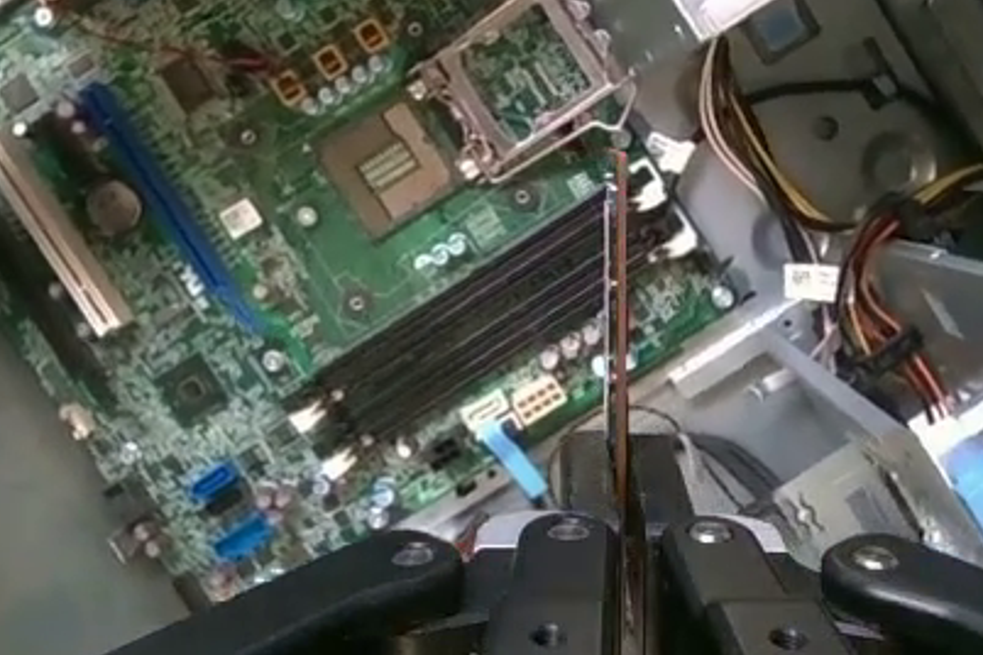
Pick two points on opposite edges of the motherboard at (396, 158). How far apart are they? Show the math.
Real size ~ 25.0 cm
Endpoints: (38, 373), (600, 37)
Size in pixels = sqrt((600 - 38)**2 + (373 - 37)**2) = 655 px
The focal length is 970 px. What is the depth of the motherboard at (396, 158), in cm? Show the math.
Distance from the camera = focal length * real size / size in pixels = 970 * 25.0 / 655 = 37.0 cm
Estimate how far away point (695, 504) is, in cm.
13.5
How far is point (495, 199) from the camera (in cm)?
36.9
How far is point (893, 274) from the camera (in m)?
0.343
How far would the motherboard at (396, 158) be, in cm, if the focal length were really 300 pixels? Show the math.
Distance from the camera = focal length * real size / size in pixels = 300 * 25.0 / 655 = 11.5 cm
